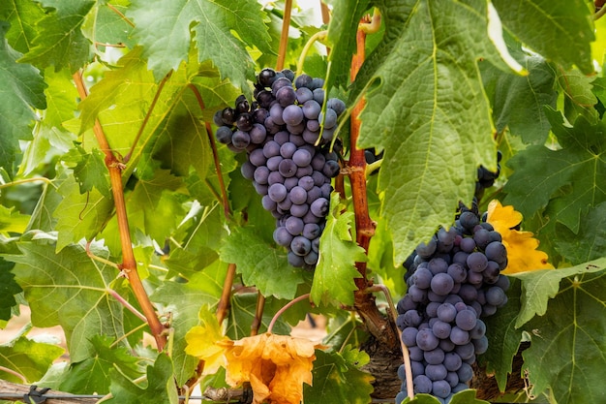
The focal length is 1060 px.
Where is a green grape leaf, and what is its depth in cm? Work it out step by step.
Location: (68, 292)
Edges: (25, 241), (108, 336)
Span in the image = √((108 - 25)² + (336 - 241)²) = 126 px
Physical span ≈ 12.4 cm
Distance = focal length · physical span / span in the image = 1060 · 12.4 / 126 = 104.3 cm
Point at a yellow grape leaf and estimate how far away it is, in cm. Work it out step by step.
Location: (516, 240)
Edges: (491, 201), (534, 268)
Span in the image = √((534 - 491)² + (268 - 201)²) = 80 px
Physical span ≈ 7.3 cm
Distance = focal length · physical span / span in the image = 1060 · 7.3 / 80 = 96.7 cm
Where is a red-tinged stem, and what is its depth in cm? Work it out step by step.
Location: (125, 227)
Edges: (78, 72), (158, 349)
Span in the image = √((158 - 78)² + (349 - 72)²) = 288 px
Physical span ≈ 27.0 cm
Distance = focal length · physical span / span in the image = 1060 · 27.0 / 288 = 99.4 cm
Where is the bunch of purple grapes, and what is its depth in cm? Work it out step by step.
Location: (287, 154)
Edges: (272, 69), (309, 266)
Span in the image = √((309 - 272)² + (266 - 69)²) = 200 px
Physical span ≈ 16.9 cm
Distance = focal length · physical span / span in the image = 1060 · 16.9 / 200 = 89.6 cm
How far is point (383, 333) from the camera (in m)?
0.963
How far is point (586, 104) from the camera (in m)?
1.018
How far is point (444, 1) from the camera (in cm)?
75.5
